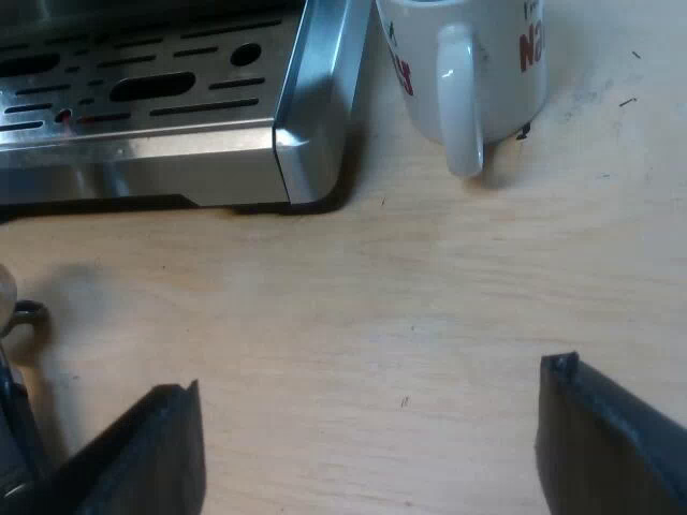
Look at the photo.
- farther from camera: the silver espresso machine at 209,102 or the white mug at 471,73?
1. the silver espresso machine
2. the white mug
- 1
